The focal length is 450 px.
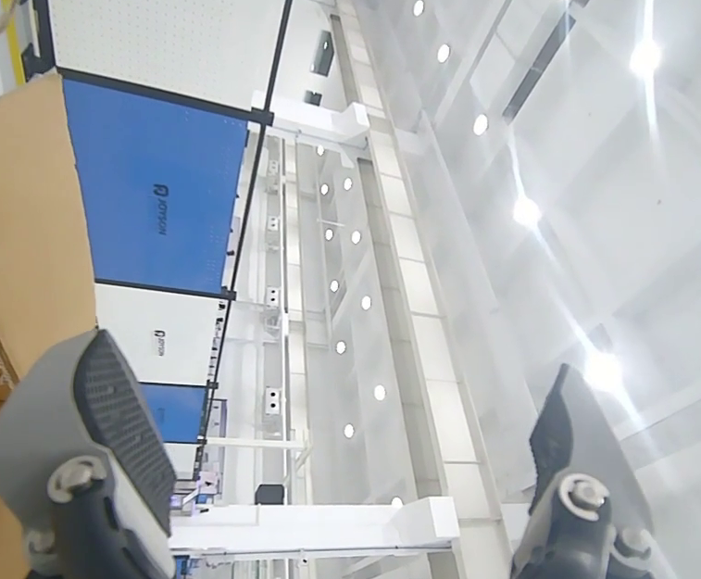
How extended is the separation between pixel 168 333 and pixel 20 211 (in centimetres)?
348.5

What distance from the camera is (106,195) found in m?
2.59

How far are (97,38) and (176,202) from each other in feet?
2.90

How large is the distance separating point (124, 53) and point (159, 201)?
79.6 centimetres

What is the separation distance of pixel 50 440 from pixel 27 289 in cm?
37.3

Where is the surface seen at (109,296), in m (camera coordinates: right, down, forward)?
(-1.762, 0.045, 3.174)

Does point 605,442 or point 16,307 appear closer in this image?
point 605,442

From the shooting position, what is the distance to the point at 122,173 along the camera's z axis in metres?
2.50

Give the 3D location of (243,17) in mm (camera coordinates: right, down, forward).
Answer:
(-482, -1212, 2076)

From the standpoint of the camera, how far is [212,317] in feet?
11.40

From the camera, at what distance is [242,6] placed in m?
2.04

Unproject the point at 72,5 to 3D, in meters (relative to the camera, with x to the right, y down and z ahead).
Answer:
(-1.197, -1.225, 1.941)

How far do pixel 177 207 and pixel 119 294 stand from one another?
0.95 m

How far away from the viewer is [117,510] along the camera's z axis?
7.4 cm

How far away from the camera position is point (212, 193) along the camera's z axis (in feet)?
8.71

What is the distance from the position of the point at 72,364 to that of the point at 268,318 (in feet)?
26.20

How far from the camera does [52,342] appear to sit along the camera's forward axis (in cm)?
44.4

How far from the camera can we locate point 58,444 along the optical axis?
7.9 centimetres

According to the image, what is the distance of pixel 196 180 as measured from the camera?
2.58 metres
